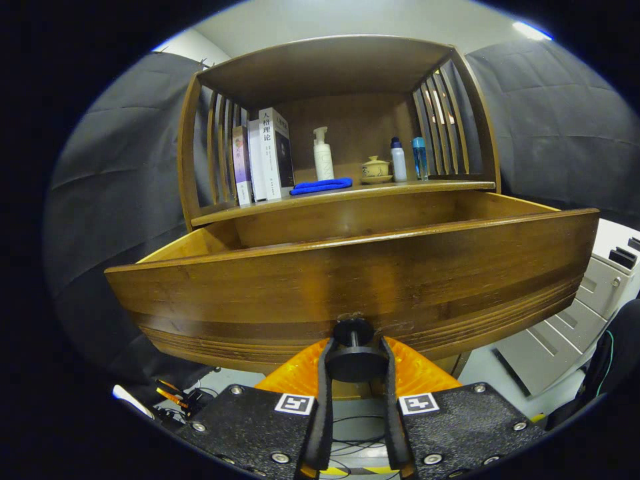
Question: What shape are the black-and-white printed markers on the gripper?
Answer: Square

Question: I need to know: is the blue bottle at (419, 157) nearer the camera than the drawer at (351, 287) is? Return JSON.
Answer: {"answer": false}

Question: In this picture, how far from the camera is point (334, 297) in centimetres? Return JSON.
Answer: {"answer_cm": 14.1}

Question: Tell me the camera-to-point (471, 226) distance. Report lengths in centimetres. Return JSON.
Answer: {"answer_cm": 11.7}

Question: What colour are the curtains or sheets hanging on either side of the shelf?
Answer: Black or dark grey

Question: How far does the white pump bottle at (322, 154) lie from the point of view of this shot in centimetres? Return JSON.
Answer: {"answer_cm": 51.6}

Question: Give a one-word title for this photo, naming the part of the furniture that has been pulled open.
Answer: Drawer

